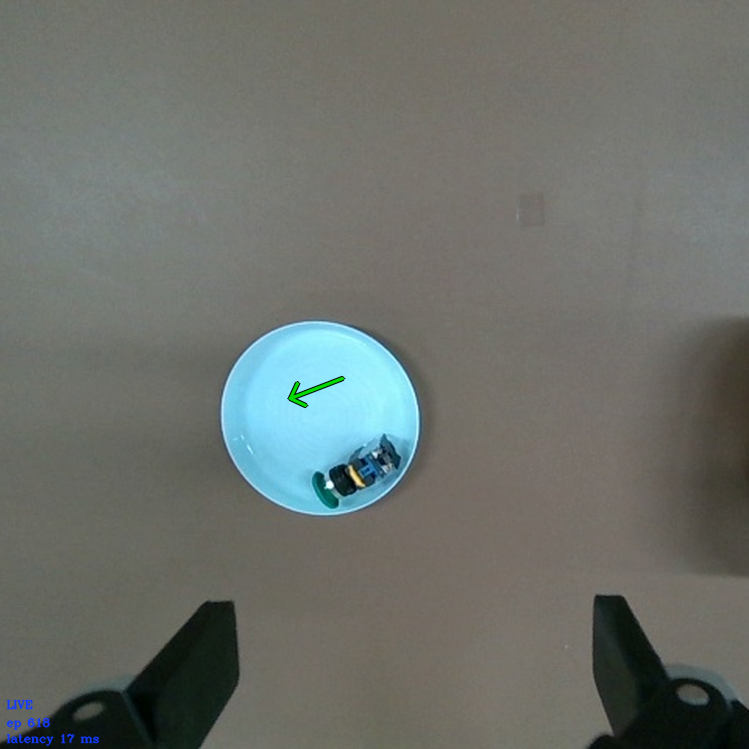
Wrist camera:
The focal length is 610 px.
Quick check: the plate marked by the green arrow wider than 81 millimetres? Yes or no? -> yes
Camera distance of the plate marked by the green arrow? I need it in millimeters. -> 572 millimetres
